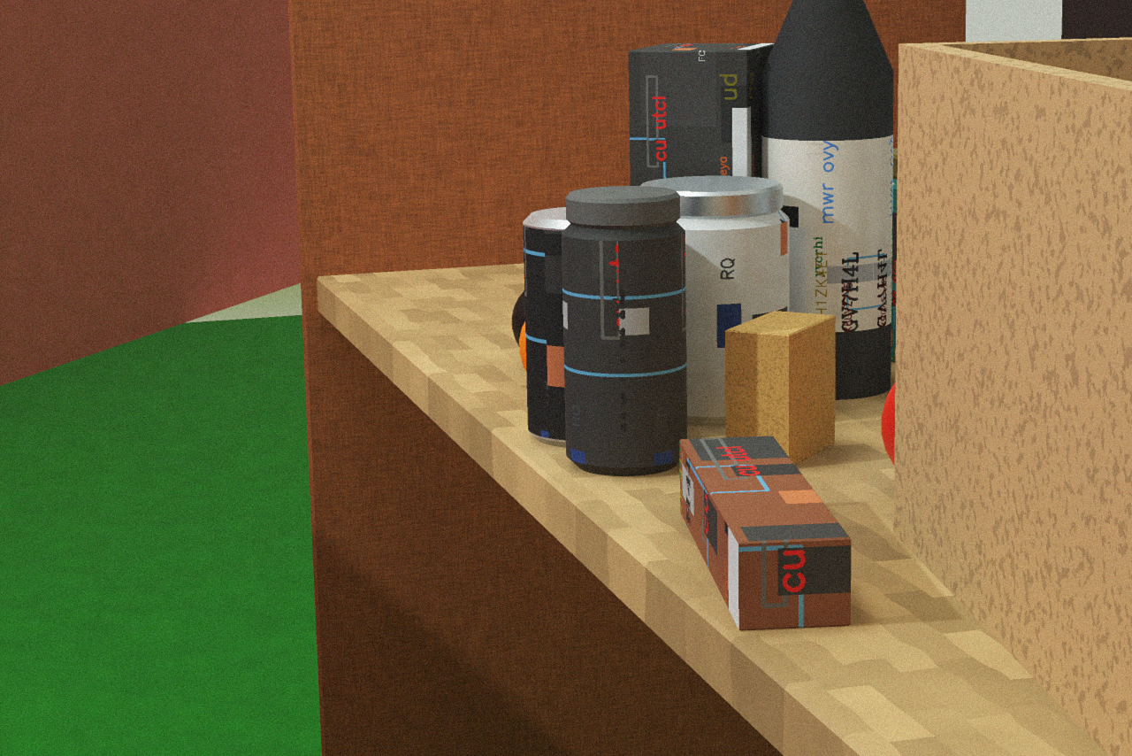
Q1. How far is the jar at (624, 329) from where the picture was taken? Roughly is fine.
A1. It's roughly 1.1 meters from the lens.

Q2. Ranking the box at (783, 381) and point (178, 528) by distance from the camera, which comes out farther?
A2. Point (178, 528) is further away.

Q3. Roughly how far is the box at (783, 381) from point (178, 528) in the actual scene? Roughly is fine.
A3. About 2.7 meters apart.

